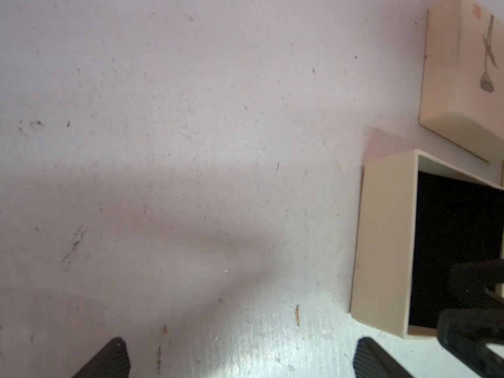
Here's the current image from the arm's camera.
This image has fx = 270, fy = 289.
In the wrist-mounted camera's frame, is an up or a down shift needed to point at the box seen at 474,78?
The answer is up.

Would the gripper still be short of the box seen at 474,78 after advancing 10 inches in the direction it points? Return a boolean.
False

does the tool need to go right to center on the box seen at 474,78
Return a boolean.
True

